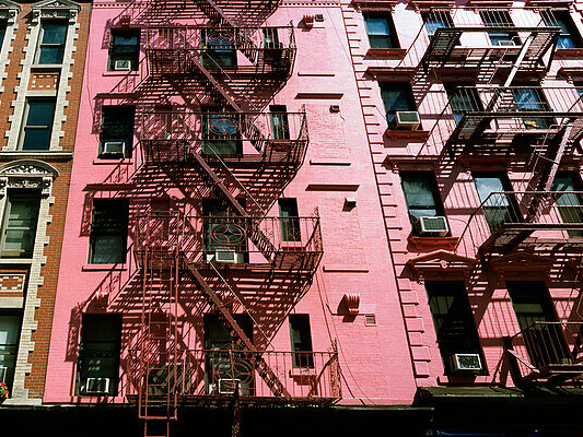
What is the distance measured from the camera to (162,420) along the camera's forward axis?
1108cm

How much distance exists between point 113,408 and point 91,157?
712 centimetres

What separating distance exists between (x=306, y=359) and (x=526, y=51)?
37.9ft

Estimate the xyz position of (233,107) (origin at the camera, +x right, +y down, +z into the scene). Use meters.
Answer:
(-1.67, -3.13, 16.35)

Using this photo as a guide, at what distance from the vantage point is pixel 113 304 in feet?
42.5

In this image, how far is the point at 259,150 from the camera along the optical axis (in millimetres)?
15677

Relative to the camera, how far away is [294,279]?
14.1m

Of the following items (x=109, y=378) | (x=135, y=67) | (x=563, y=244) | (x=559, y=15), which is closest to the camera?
(x=109, y=378)

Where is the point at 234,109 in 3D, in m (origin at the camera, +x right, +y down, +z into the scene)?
(-1.64, -3.08, 16.39)

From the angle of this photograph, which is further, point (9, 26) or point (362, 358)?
point (9, 26)

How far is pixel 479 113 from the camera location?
620 inches

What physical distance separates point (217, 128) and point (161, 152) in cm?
199

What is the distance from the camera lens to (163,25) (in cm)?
1800

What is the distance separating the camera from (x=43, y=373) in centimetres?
1171

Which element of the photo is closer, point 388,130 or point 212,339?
point 212,339

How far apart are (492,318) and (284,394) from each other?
17.1ft

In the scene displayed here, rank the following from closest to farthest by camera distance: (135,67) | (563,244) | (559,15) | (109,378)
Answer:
(109,378), (563,244), (135,67), (559,15)

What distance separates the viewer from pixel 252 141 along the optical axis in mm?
15729

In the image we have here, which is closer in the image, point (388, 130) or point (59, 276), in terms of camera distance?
point (59, 276)

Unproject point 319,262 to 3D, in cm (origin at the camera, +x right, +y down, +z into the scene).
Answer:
(61, 107, 1433)

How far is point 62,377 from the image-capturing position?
11.7 metres

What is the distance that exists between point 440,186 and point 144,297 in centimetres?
825

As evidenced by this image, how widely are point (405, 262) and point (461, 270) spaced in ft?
4.11
